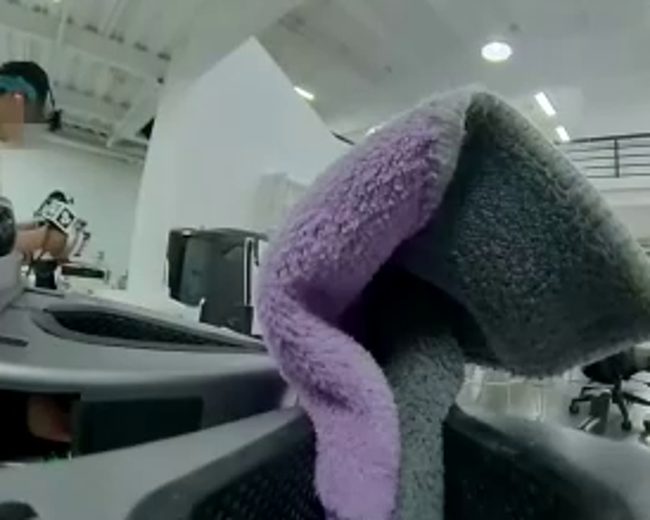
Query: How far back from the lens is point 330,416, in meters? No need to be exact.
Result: 0.08 meters
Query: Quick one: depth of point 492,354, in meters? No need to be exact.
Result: 0.09 meters
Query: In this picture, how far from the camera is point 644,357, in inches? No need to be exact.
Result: 64 inches
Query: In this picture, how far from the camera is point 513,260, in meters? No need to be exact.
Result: 0.08 meters
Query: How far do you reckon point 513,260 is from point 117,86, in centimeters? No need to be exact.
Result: 478 centimeters
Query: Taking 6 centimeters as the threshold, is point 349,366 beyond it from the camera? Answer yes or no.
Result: Yes
